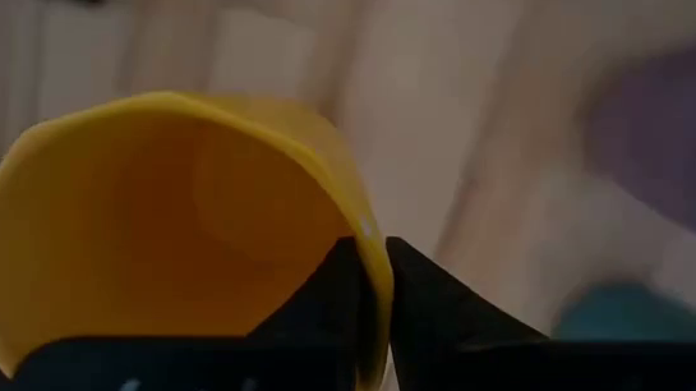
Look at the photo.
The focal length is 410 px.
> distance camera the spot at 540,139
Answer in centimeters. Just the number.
21.6
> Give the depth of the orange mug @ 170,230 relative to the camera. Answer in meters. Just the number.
0.153
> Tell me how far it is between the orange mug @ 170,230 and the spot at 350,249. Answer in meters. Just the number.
0.088
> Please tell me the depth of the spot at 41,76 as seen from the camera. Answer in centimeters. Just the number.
17.4
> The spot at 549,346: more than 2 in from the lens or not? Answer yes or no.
No
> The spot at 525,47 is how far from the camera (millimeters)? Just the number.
201
